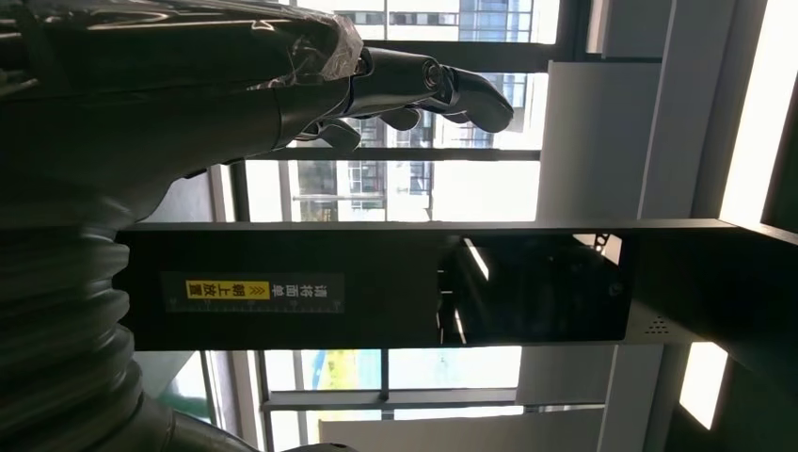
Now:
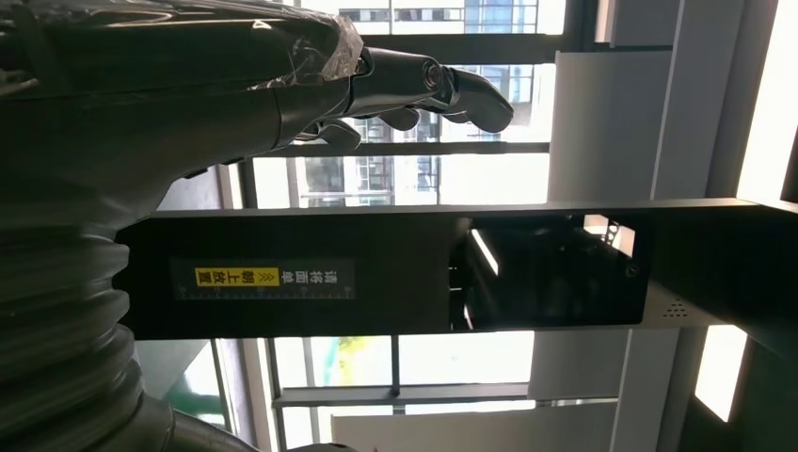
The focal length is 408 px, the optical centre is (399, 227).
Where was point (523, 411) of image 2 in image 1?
[512, 417]
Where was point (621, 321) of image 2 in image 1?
[605, 338]
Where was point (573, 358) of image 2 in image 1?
[561, 364]
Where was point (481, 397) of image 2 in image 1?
[469, 403]
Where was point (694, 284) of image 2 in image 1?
[676, 303]
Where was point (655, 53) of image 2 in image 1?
[645, 65]
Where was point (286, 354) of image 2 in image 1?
[275, 357]
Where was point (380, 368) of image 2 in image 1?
[370, 371]
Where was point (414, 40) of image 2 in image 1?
[409, 46]
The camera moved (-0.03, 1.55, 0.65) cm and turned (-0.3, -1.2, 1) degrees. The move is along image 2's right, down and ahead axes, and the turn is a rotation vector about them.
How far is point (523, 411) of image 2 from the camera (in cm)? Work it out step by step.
Match in image 1: (512, 417)
Lens distortion: small
With the camera's turn undone = (512, 417) rotated by (0.3, 1.2, -1) degrees = (524, 413)
Shift in y = 413 - 411 = 2 px, too small to triangulate
Depth by eye ≈ 294.6 cm
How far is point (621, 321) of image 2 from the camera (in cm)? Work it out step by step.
Match in image 1: (605, 338)
Lens distortion: small
With the camera's turn undone = (605, 338) rotated by (0.3, 1.2, -1) degrees = (617, 333)
Shift in y = 333 - 321 = 12 px
Pixels from centre = 333 - 227 = 106 px
Depth = (focal length · move down - pixels from centre · move ahead) / shift = (408 · 1.55 - 106 · 0.65) / 12 = (632.4 - 68.9) / 12 = 563.5 / 12 = 47.0 cm
